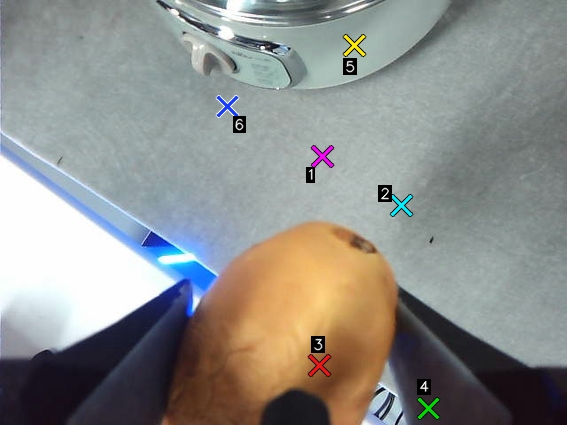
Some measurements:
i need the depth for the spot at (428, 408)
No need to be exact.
10 cm

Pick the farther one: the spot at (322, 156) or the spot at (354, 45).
the spot at (322, 156)

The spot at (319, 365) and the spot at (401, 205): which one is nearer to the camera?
the spot at (319, 365)

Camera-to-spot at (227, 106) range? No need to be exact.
36 cm

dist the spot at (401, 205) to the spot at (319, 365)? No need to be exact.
27 cm

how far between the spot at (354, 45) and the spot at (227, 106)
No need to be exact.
15 cm

